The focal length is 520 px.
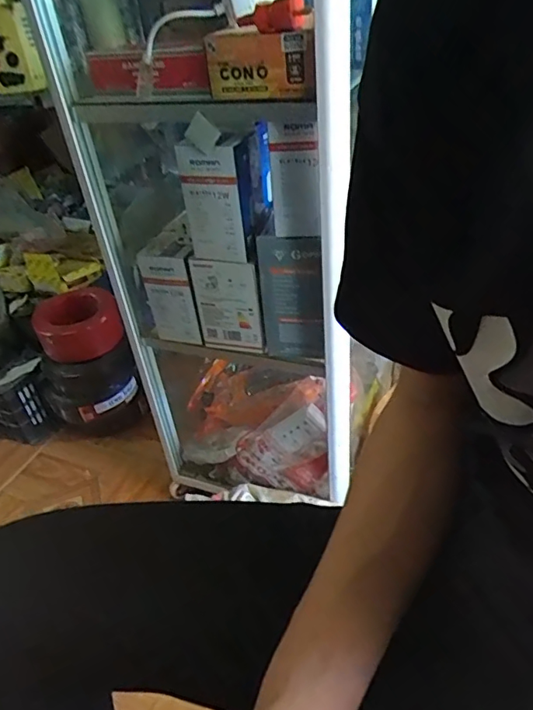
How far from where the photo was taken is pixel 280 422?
3.142 feet

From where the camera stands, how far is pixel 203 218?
698 mm

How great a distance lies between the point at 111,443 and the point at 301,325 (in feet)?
2.530

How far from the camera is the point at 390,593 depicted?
33.8 centimetres

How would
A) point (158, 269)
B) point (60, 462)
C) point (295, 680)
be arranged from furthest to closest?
point (60, 462) > point (158, 269) > point (295, 680)

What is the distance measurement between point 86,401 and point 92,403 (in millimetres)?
13

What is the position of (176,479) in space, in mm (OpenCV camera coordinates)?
(-195, 271, 1138)

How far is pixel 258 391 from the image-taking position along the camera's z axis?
1072 millimetres

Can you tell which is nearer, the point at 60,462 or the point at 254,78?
the point at 254,78

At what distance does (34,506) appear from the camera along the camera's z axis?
1.234 meters

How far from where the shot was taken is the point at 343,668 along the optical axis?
1.019 feet

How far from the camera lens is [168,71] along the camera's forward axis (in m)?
0.605

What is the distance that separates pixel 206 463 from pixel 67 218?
1.204 metres

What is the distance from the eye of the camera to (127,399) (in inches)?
51.36

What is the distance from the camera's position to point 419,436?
36.6 cm

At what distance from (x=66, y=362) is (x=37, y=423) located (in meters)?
0.246

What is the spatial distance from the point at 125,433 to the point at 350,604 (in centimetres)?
109.3

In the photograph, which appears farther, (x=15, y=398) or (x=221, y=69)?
(x=15, y=398)

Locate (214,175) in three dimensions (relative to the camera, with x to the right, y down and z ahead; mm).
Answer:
(-66, -226, 659)

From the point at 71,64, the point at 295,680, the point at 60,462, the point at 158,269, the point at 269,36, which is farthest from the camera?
the point at 60,462

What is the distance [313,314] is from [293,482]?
0.391m

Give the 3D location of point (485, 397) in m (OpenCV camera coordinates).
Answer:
(0.122, 0.024, 0.292)
